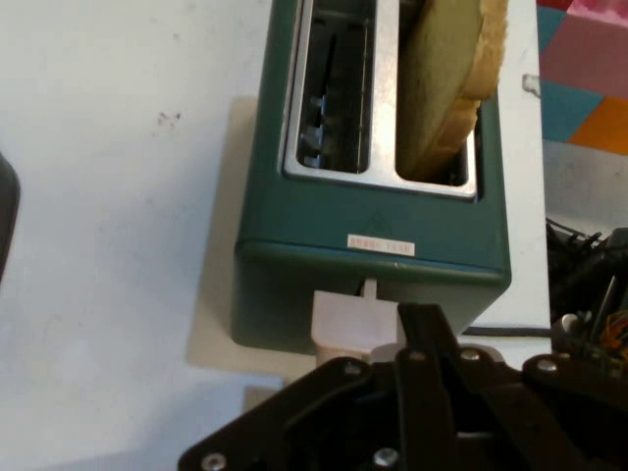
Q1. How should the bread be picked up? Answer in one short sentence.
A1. Grip the exposed end gently and pull it straight out of the slot without squashing it.

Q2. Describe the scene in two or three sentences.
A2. A dark green two-slot toaster sits on a white surface, with a slice of bread sticking out of one slot and the other slot empty. A black gripper reaches in from the bottom of the view, next to a pale piece on the front of the toaster. To the right, beyond the edge of the surface, there are colorful panels and a dark jumble of parts and wires.

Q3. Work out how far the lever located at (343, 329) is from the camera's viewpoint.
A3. It's roughly 0.251 m from the lens.

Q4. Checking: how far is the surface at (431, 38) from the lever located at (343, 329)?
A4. Roughly 0.170 m.

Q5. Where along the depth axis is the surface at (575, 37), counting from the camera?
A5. The camera is 0.963 m from the surface at (575, 37).

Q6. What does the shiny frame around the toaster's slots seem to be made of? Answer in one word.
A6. Metal

